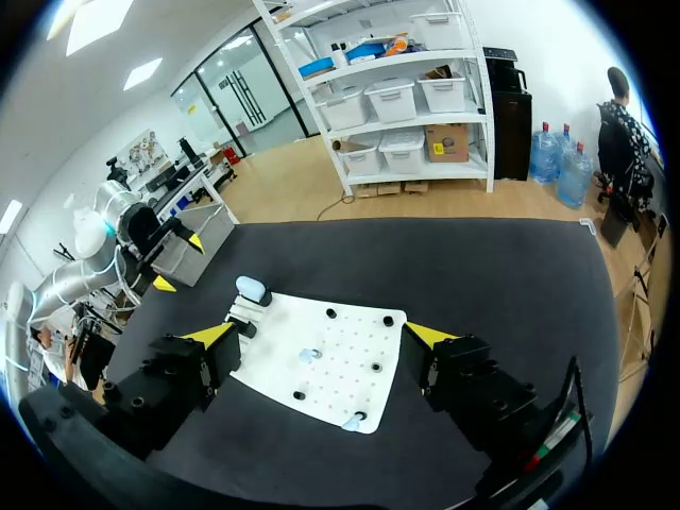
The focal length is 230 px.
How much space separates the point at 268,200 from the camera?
7.823 ft

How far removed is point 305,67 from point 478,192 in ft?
4.876

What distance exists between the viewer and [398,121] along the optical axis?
1191mm

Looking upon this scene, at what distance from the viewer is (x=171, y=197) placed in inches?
62.07

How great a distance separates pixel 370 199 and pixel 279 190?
115.5 cm

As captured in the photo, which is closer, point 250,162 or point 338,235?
point 338,235

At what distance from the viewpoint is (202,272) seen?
51.0 cm

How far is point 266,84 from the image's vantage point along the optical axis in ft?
9.654

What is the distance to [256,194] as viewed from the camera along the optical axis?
103.42 inches

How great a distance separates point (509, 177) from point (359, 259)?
1767mm

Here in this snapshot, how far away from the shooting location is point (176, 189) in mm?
1671

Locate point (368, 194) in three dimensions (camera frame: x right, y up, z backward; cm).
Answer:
(33.0, 42.7, -175.3)

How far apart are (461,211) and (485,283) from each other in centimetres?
127.6

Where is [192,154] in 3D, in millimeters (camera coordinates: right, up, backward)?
(-2225, 1556, -3020)

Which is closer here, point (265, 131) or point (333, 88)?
point (333, 88)

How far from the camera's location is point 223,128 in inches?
150.32

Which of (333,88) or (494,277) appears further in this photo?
(333,88)

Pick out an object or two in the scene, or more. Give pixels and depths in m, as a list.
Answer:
- board [356,352]: 0.254 m
